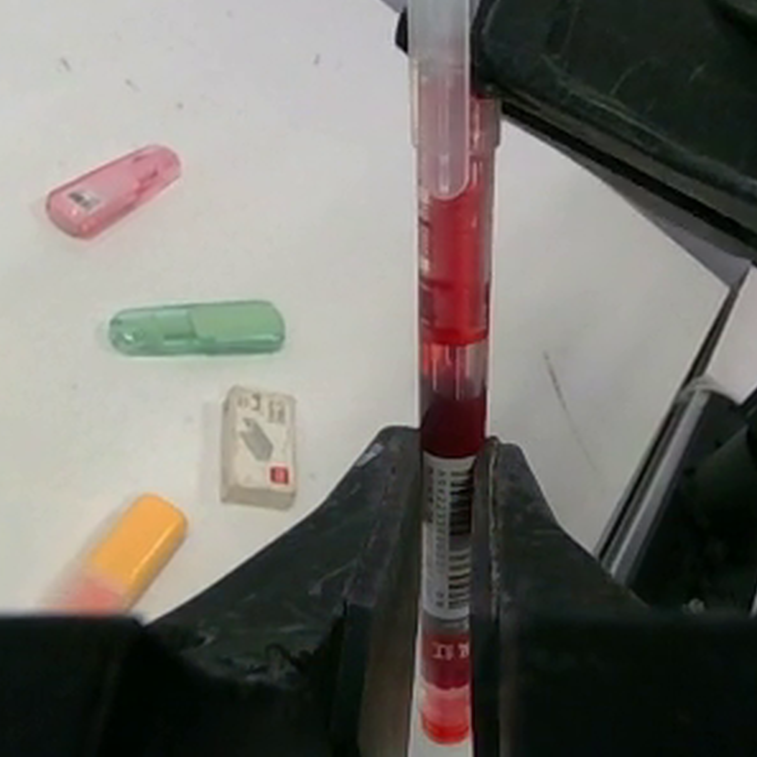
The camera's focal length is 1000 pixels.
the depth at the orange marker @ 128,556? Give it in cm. It's roughly 38.7 centimetres from the lens.
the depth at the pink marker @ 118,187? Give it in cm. It's roughly 50.5 centimetres from the lens.
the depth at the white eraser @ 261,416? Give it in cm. It's roughly 45.9 centimetres from the lens.
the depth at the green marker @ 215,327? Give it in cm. It's roughly 48.2 centimetres from the lens.
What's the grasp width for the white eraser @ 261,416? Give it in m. It measures about 0.033 metres.
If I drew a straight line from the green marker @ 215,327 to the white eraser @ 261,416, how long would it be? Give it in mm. 55 millimetres
